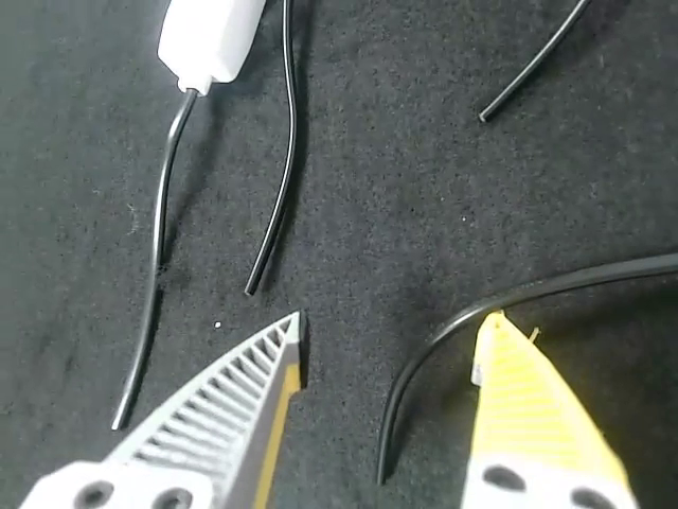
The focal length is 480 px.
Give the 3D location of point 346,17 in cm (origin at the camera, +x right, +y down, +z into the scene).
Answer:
(0.7, -8.4, 17.7)

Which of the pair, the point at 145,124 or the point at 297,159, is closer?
the point at 297,159

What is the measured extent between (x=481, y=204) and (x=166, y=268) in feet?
0.383

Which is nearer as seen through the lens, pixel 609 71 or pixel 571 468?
pixel 571 468

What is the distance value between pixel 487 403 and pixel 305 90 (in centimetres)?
12.7

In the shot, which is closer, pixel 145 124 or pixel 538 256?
pixel 538 256

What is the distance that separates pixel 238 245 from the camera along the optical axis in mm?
175

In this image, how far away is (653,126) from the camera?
0.134m

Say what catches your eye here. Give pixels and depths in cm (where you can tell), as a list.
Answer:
- black cord [424, 351]
- white plug [213, 36]: 17.6 cm

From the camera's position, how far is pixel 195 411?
3.57 inches

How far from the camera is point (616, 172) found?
0.443ft

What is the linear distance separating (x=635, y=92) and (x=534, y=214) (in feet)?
0.144

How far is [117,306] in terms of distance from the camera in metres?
0.189

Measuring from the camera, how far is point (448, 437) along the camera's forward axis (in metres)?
0.137

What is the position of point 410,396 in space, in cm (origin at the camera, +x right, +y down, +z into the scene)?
(2.5, 4.4, 14.3)

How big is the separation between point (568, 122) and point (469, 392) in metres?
0.084

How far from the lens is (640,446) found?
0.121 meters

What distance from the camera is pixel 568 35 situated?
0.483ft
